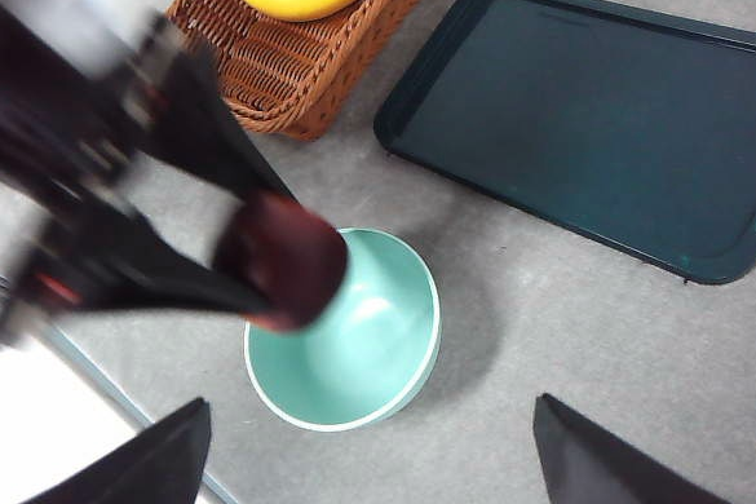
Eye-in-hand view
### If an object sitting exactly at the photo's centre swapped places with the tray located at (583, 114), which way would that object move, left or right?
Right

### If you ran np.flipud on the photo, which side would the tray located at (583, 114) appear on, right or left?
Right

